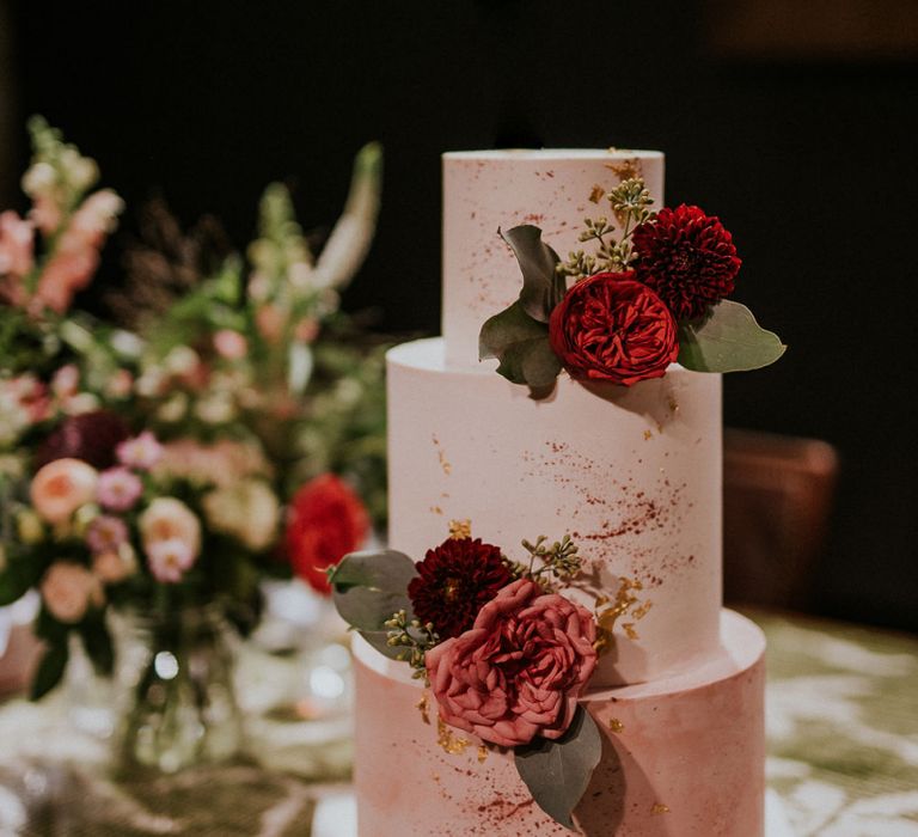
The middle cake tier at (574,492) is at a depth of 100.6 centimeters.
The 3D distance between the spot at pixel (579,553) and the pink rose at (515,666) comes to 8.0 centimeters.
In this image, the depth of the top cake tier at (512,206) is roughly 102.7 centimeters.
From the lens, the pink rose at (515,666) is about 95.7 centimeters away.
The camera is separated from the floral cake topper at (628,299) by 97.0 centimeters.
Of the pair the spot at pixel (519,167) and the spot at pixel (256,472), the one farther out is the spot at pixel (256,472).
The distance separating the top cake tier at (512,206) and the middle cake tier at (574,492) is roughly 14.8 centimeters.
